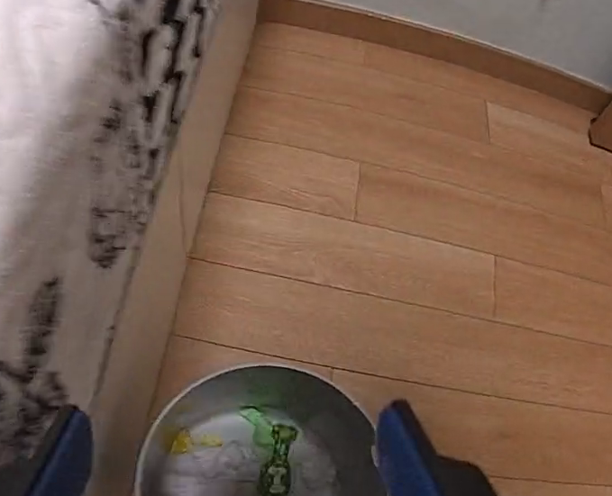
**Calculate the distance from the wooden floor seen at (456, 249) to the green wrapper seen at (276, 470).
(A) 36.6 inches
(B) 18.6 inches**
B

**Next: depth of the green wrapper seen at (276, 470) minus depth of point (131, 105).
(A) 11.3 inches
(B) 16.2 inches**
B

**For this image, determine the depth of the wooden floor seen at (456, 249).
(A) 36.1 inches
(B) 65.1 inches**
A

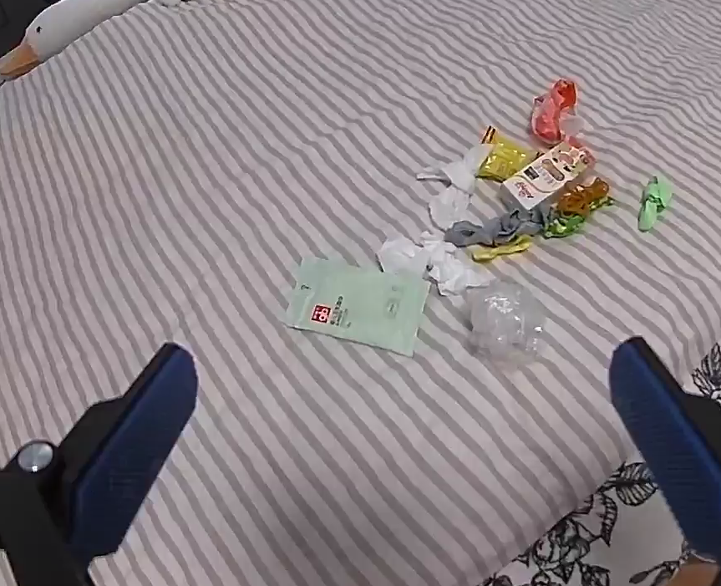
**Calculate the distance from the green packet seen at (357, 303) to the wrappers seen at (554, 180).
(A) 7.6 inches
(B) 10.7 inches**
B

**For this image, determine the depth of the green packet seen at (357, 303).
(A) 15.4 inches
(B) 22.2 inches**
B

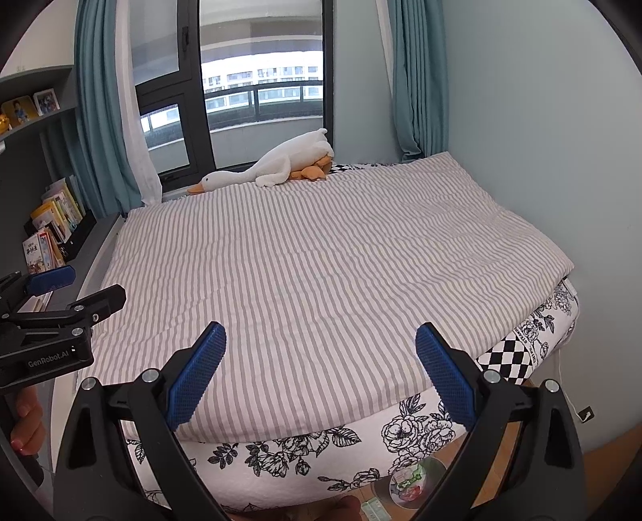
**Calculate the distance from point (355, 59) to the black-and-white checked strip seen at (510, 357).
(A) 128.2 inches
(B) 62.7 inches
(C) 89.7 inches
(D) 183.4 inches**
B

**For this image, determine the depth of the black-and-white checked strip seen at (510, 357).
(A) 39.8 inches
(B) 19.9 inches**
B

